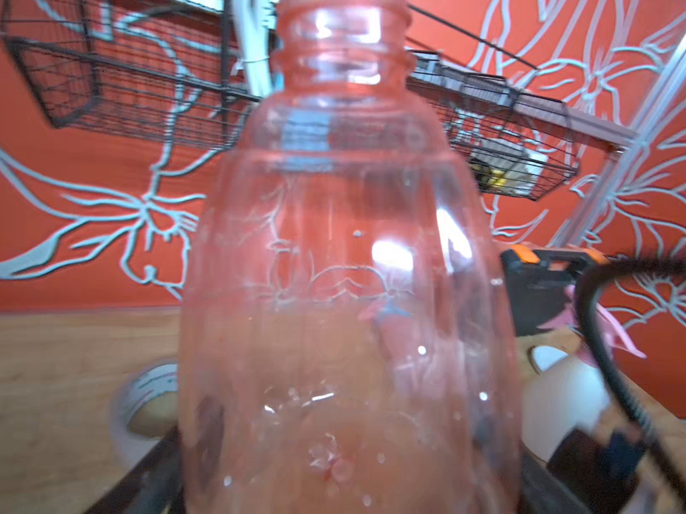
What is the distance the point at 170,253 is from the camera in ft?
1.425

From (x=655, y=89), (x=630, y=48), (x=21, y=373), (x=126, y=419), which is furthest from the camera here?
(x=655, y=89)

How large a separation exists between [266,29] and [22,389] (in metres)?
0.428

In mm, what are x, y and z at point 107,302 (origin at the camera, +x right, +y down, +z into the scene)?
(-349, 63, 435)

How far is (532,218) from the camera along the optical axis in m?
0.666

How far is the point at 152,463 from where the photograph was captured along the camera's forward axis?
2.74 inches

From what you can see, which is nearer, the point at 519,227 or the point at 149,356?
the point at 149,356

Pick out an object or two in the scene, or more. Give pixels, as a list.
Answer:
- translucent orange spray bottle (345, 290)

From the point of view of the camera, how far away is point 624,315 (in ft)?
2.091

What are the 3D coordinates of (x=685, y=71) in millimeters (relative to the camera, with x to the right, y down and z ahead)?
(673, -342, 543)

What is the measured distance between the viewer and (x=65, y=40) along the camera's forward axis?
0.275 m

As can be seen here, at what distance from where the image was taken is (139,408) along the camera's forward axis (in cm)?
32.0

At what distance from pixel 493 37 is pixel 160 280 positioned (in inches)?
24.32

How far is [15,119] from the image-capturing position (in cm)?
31.3

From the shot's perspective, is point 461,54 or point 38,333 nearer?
point 38,333

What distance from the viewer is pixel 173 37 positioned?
31.1 centimetres

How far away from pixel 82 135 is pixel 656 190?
3.255 feet

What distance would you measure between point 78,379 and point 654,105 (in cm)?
106.3
